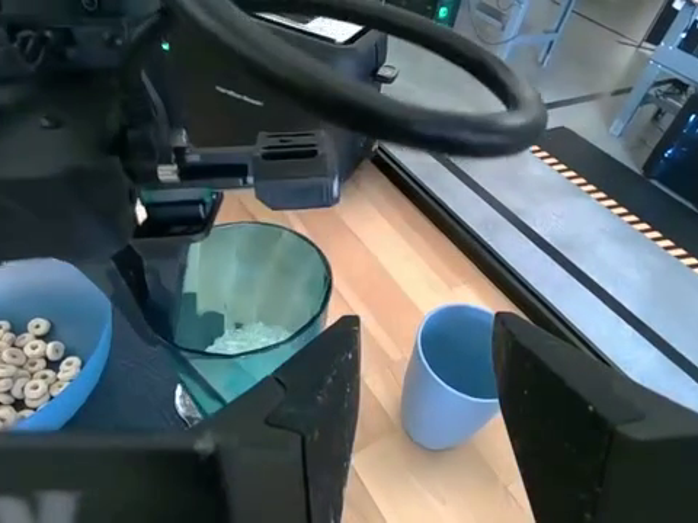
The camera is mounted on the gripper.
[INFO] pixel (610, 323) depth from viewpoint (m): 1.69
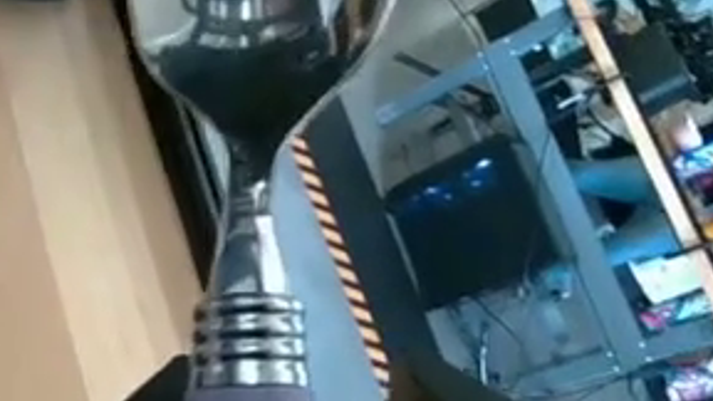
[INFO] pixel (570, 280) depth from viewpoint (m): 2.95
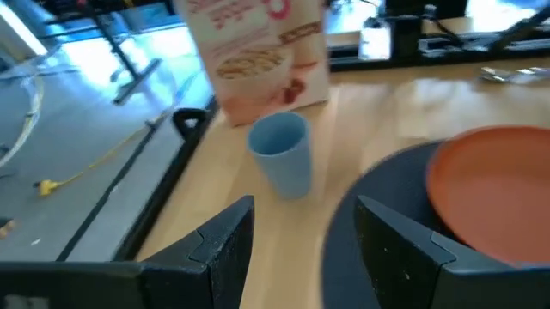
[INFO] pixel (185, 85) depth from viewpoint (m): 2.50
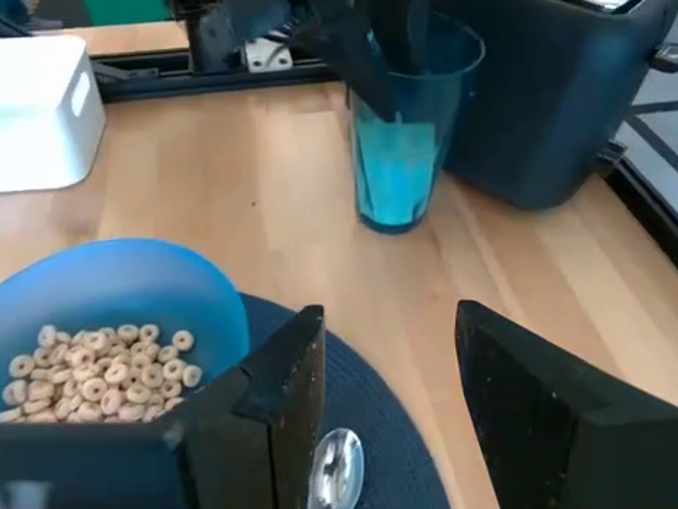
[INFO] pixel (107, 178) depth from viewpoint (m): 0.45
